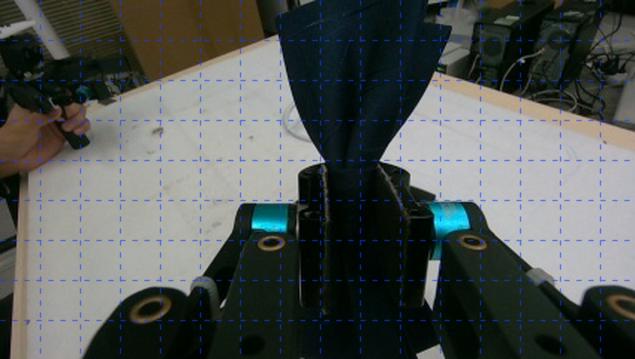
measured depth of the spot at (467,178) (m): 0.307
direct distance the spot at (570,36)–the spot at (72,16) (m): 3.035
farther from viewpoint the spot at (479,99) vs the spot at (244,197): spot at (479,99)
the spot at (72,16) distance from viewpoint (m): 2.325
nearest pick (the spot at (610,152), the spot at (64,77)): spot at (610,152)
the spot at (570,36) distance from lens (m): 1.342
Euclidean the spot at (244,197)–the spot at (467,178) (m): 0.220
